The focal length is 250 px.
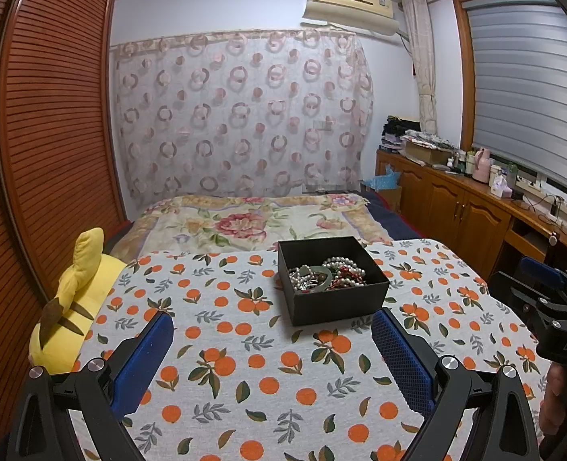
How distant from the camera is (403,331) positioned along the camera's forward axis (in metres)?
0.087

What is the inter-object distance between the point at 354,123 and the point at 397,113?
1.711 ft

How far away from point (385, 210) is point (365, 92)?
1.297 meters

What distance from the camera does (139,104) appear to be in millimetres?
1667

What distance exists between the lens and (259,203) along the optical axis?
4.747ft

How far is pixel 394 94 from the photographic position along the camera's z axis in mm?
1996

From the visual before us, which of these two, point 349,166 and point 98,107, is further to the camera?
point 349,166

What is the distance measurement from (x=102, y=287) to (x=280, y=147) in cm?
188.4

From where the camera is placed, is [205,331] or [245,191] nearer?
[205,331]

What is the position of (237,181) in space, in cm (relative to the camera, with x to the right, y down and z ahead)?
(-40.3, -44.0, 215.0)

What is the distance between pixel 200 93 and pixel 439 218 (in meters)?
2.082

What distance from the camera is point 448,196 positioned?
1.401 metres

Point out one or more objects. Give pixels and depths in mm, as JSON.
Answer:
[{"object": "tablecloth", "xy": [257, 375], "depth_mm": 233}, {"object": "floral bedspread", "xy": [249, 222], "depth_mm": 1244}, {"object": "black open-topped box", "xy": [332, 280], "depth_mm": 347}, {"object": "yellow plush toy", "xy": [72, 304], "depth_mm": 386}]

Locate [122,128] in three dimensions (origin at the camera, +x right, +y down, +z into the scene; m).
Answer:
(-1.402, -0.921, 1.717)

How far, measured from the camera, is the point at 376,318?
105 mm

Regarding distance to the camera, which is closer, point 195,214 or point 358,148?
point 195,214

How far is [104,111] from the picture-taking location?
87.8 centimetres

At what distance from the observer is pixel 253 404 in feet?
0.656
